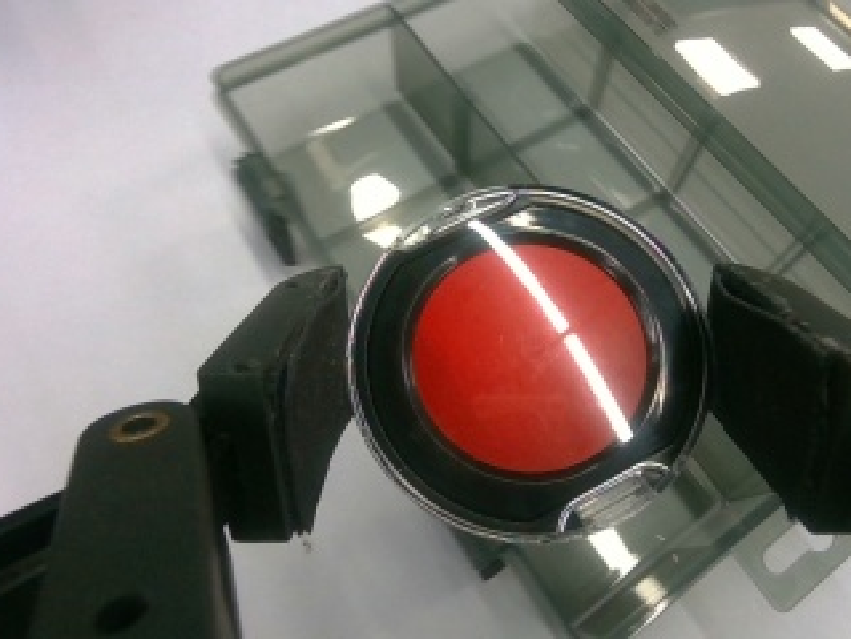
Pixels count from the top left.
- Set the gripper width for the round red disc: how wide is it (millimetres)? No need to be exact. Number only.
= 36
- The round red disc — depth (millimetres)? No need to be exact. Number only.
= 88
